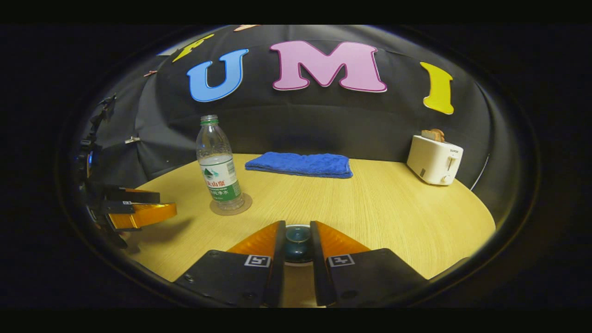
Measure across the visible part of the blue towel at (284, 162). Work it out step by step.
Real span ≈ 35.4 cm
Opposite edges: (249, 161), (349, 166)
Span in the image = √((349 − 249)² + (166 − 161)²) = 100 px
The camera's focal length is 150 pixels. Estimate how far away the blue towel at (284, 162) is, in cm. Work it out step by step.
Depth = focal length × real span / span in the image = 150 × 35.4 / 100 = 53.1 cm
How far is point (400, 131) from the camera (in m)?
0.447
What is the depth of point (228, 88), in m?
0.449
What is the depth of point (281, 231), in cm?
11.9
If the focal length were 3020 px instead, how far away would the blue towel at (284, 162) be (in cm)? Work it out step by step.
Depth = focal length × real span / span in the image = 3020 × 35.4 / 100 = 1069.1 cm
